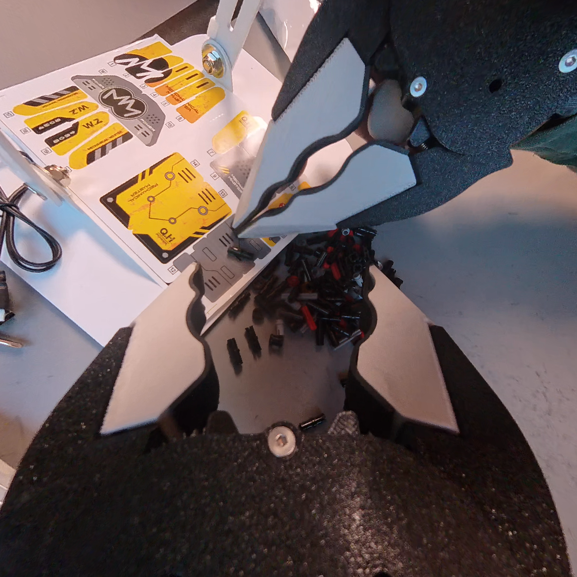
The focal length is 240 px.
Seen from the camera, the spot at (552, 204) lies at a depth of 25.2 centimetres.
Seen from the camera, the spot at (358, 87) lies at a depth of 9.8 centimetres.
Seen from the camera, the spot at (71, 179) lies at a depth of 13.0 centimetres.
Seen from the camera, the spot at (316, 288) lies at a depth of 16.1 centimetres.
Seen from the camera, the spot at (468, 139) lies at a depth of 9.3 centimetres.
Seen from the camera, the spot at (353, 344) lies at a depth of 16.4 centimetres.
